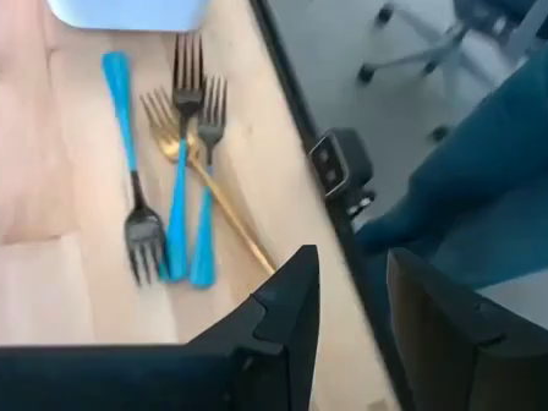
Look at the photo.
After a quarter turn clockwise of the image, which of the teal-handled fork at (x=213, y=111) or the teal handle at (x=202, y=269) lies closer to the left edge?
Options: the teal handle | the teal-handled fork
the teal handle
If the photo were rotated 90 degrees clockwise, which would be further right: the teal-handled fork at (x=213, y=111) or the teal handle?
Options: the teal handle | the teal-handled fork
the teal-handled fork
